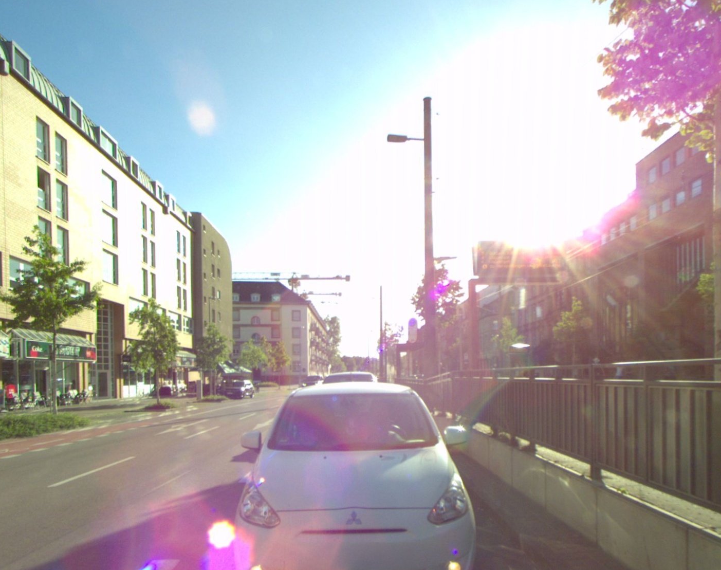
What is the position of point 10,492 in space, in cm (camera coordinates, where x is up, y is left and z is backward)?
(-332, 568, -696)

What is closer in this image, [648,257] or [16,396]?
[16,396]

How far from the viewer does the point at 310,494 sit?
2913 millimetres

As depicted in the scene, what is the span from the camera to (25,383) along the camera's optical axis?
25214 millimetres

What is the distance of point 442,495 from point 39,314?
63.0ft

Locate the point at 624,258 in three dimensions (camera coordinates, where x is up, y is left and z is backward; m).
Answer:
(2.23, -26.73, -49.57)

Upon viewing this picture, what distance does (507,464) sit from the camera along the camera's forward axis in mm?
5417

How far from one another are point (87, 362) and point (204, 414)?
36.8 ft

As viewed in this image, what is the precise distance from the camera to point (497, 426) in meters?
6.31

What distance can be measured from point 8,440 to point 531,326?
2751 inches

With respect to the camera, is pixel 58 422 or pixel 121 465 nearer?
pixel 121 465

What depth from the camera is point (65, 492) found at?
6.70 m

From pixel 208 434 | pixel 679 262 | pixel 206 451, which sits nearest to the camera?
pixel 206 451

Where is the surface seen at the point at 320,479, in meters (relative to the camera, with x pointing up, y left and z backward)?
(-1.38, 0.29, -3.11)

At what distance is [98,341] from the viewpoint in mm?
35466

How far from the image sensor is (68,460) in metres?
9.88

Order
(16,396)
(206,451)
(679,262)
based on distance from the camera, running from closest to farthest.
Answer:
(206,451) < (16,396) < (679,262)

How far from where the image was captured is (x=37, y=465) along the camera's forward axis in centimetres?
936

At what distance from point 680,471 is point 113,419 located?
76.1ft

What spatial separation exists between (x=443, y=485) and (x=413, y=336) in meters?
18.2

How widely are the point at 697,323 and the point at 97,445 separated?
4819cm

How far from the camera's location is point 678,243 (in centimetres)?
4292

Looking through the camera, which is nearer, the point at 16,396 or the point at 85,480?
the point at 85,480
